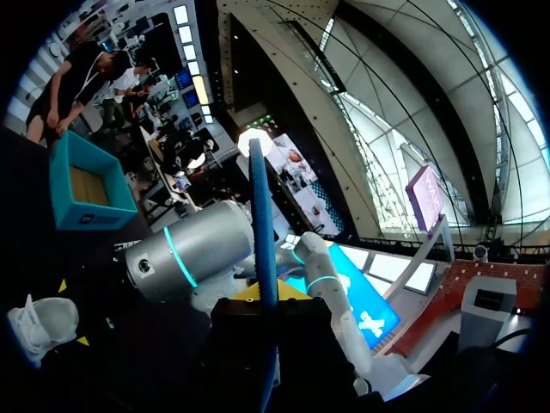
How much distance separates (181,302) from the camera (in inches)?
29.06

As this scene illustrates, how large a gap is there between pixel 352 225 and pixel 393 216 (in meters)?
1.82

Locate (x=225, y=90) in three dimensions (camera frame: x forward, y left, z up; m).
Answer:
(5.514, 1.777, 4.431)

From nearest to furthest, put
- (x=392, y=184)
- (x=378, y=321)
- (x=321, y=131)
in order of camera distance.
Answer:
(x=378, y=321) < (x=392, y=184) < (x=321, y=131)

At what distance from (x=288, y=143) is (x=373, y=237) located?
178.01 inches

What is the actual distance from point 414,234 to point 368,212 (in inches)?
82.49

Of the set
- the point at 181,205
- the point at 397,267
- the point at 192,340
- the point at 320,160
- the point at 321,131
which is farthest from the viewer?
the point at 320,160

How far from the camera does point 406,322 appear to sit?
1.58 metres

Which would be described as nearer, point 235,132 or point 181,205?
point 181,205

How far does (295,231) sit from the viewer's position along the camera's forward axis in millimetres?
7054

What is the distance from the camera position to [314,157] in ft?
19.73

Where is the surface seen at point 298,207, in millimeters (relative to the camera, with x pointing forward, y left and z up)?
(6489, -898, 99)

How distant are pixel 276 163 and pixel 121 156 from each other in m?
4.89

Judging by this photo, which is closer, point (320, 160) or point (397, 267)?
point (397, 267)

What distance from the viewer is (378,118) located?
12.553 ft

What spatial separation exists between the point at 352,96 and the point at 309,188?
135.59 inches

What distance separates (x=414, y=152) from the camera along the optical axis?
3.34 metres

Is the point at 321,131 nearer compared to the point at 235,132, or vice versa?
the point at 321,131

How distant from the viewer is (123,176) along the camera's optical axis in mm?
597

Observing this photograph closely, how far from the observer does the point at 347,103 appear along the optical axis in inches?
171.59

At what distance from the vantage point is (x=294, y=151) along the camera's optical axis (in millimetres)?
6115

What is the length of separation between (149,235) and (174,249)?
851mm

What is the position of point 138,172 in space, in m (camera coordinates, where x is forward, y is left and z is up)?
(2.404, 2.273, 0.641)
